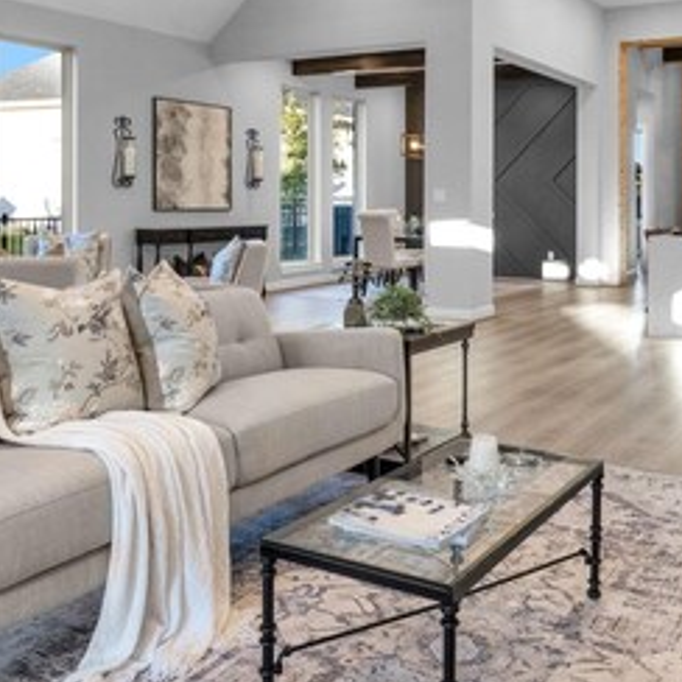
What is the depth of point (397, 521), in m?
2.051
